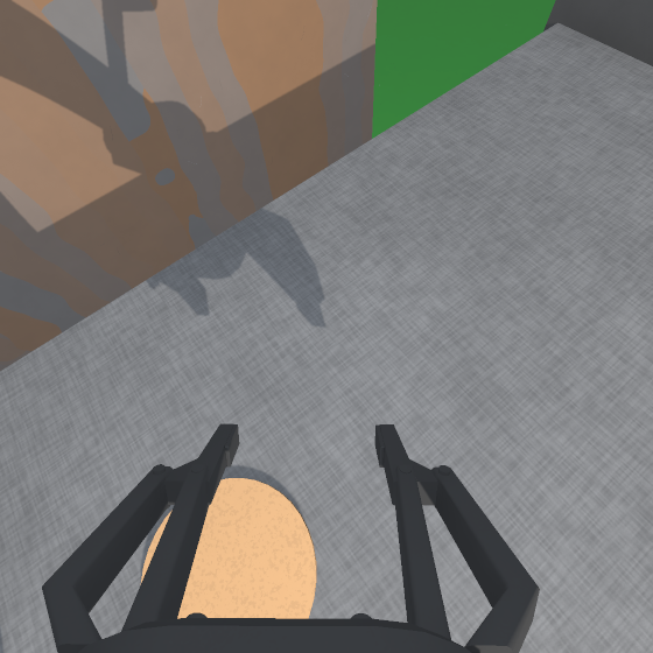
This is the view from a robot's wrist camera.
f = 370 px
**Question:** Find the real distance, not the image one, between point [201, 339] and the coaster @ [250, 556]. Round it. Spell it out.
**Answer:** fourteen centimetres

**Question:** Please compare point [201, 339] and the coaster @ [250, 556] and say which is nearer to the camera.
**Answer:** the coaster @ [250, 556]

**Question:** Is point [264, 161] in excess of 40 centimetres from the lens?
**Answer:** yes

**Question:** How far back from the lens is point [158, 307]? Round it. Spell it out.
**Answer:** twenty-eight centimetres

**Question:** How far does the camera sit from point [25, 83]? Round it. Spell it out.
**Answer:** thirty-nine centimetres

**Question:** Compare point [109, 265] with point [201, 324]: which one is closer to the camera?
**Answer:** point [201, 324]

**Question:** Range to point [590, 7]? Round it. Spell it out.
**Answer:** thirty-six centimetres

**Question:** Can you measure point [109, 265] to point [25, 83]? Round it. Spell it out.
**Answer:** twenty-eight centimetres

